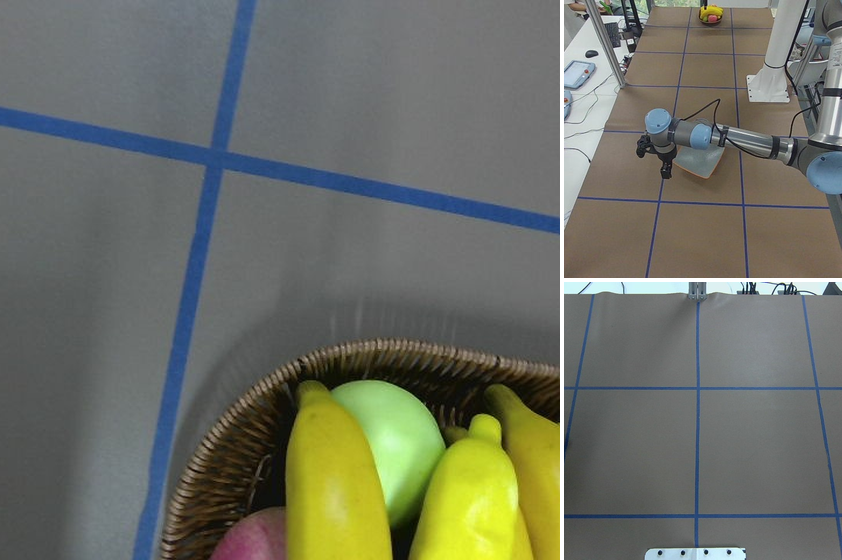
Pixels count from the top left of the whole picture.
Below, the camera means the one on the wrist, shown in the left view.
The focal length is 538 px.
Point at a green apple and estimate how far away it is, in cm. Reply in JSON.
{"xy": [389, 448], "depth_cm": 21.9}
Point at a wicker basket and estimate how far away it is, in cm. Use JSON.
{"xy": [231, 448], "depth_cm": 27.4}
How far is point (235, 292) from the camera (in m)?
0.304
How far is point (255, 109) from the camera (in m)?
0.304
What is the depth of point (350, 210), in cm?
31.0
